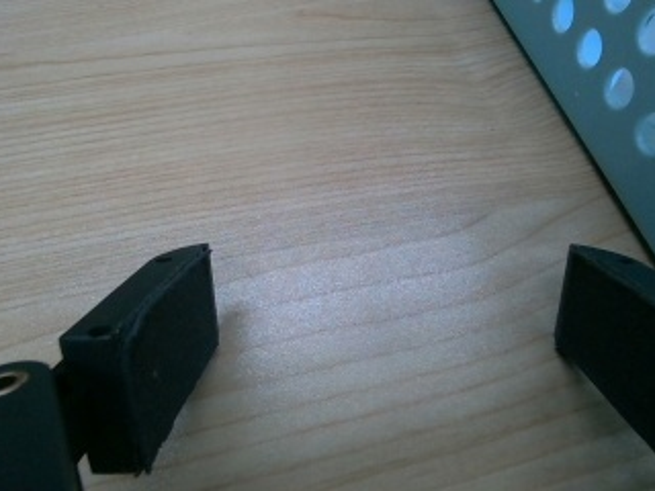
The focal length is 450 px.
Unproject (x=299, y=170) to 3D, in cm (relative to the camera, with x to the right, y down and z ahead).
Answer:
(-0.8, -2.2, 13.4)

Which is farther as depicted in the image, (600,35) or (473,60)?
(473,60)

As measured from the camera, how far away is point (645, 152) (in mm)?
113

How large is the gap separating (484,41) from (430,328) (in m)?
0.11

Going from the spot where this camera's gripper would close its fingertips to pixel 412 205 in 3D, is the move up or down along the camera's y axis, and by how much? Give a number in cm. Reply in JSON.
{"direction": "up", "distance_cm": 1.9}

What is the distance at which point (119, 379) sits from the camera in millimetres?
62

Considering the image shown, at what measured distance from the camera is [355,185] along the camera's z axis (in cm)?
13.1

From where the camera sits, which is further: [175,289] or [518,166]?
[518,166]

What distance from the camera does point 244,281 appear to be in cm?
11.8

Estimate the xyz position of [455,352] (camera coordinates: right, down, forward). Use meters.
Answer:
(0.032, 0.027, 0.110)

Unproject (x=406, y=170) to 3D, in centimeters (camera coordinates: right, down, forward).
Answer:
(2.4, -2.3, 13.4)

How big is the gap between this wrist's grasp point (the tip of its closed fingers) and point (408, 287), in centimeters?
0.9

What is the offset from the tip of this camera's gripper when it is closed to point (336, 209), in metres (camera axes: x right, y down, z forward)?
(-0.011, -0.018, 0.015)

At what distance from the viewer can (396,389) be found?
10.6 centimetres

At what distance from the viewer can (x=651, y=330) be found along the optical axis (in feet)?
0.22

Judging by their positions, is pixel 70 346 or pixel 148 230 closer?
pixel 70 346

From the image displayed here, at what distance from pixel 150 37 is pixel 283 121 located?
62 millimetres

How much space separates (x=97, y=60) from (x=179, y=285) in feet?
0.39

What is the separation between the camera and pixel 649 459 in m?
0.10

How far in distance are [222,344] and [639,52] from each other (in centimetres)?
12.9

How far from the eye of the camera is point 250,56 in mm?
155

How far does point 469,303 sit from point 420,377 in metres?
0.02

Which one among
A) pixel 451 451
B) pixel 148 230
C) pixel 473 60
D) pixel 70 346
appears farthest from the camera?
pixel 473 60

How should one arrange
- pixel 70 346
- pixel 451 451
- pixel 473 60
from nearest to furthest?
pixel 70 346, pixel 451 451, pixel 473 60

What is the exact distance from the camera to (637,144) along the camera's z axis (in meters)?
0.12

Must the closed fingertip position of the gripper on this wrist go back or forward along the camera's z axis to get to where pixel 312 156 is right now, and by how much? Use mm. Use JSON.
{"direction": "forward", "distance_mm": 23}

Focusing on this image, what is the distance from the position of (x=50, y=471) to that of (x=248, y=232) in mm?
84
